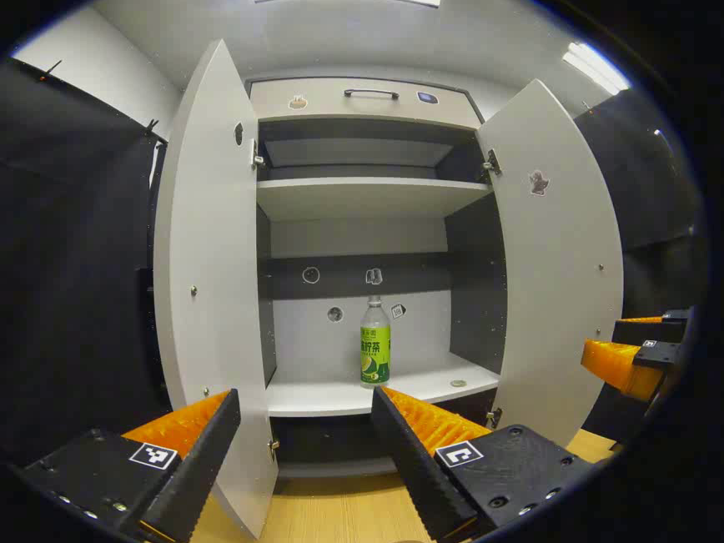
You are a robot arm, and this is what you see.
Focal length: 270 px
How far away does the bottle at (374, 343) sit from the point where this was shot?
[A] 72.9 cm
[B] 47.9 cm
B
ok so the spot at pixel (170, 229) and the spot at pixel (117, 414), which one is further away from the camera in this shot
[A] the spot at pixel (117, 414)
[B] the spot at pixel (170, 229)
A
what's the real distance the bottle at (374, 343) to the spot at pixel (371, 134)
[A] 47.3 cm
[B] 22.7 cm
A
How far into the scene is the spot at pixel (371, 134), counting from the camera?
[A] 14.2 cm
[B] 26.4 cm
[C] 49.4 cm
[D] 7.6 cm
C
